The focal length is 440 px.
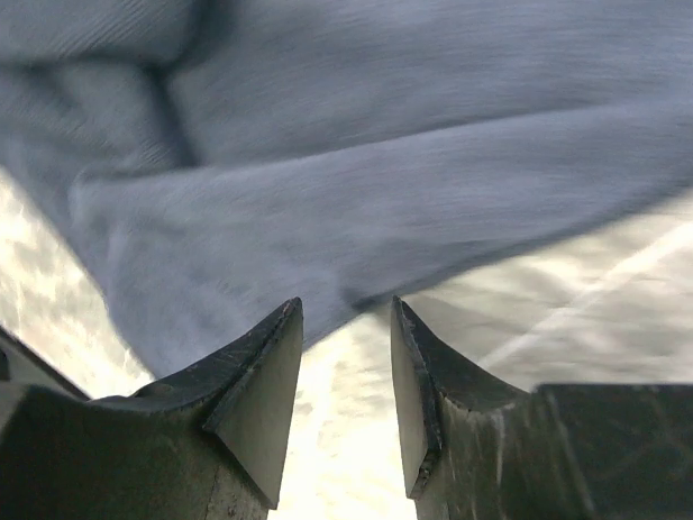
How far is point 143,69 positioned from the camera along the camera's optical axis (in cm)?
17.5

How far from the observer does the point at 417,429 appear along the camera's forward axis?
8.1cm

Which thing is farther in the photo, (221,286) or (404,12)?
(221,286)

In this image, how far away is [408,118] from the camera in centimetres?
13.4

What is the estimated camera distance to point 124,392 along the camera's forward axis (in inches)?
10.79

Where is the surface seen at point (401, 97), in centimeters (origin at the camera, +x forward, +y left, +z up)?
(13.2, -1.7, 4.9)

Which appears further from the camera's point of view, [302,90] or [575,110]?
[302,90]

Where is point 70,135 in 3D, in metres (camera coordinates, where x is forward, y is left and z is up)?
(0.207, 0.128, 0.058)

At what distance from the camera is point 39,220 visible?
10.02 inches

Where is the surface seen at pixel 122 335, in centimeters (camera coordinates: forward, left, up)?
(24.6, 12.3, -4.1)

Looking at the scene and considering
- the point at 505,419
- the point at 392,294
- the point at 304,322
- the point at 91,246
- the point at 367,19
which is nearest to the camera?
the point at 505,419

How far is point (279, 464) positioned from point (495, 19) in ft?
0.419

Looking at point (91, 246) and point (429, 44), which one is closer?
point (429, 44)

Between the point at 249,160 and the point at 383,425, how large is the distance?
118 millimetres

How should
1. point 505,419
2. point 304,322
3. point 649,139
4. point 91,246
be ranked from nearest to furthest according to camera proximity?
point 505,419 → point 649,139 → point 304,322 → point 91,246

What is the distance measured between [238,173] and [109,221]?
0.283 feet

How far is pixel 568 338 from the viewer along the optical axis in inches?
5.16

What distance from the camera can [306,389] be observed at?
7.63 inches

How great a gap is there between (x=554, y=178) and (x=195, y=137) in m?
0.135

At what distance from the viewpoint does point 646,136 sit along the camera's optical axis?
105mm

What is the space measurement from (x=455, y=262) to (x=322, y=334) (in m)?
0.064

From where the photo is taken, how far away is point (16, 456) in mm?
34

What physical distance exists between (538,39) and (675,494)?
0.111m
